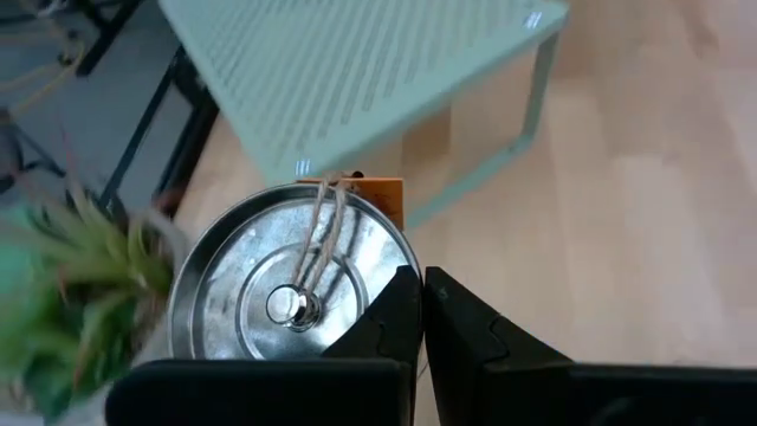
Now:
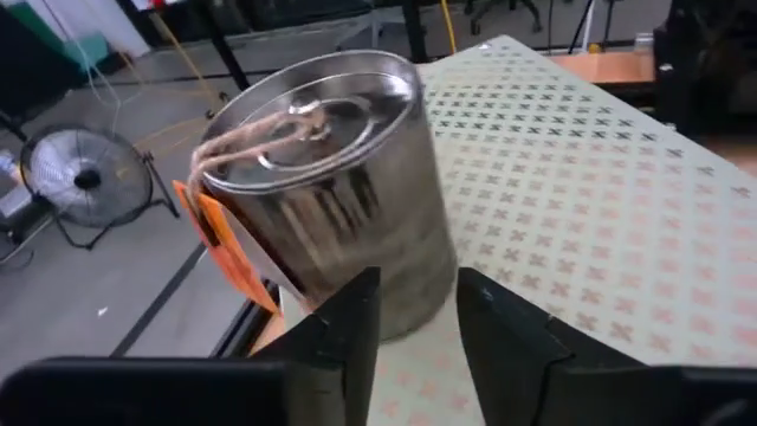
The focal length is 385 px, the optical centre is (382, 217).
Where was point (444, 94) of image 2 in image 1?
out of view
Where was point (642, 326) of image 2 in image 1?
[403, 27]
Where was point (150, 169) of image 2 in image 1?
[11, 127]
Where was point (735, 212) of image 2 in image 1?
out of view
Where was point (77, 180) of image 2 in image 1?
out of view
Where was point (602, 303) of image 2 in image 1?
[386, 24]
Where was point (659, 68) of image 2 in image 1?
out of view
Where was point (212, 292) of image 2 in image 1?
hidden
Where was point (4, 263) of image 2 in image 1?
out of view
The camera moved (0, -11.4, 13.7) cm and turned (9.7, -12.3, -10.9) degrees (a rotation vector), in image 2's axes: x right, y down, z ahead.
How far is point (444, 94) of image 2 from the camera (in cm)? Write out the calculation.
In image 1: out of view, so can't triangulate
Depth: about 27.6 cm
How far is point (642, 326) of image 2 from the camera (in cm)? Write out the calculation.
In image 1: (403, 27)
Lens distortion: small
Corrected for the turn = (403, 27) rotated by (-9.7, 12.3, 10.9) degrees = (513, 111)
Parallax in y = 111 - 326 = -215 px
Pixels from centre = 111 - 217 = -106 px
Depth = (focal length * move down - pixels from centre * move ahead) / parallax = (385 * (-11.4) - (-106) * 13.7) / (-215) = (-4389 - (-1452.2)) / (-215) = -2936.8 / (-215) = 13.7 cm
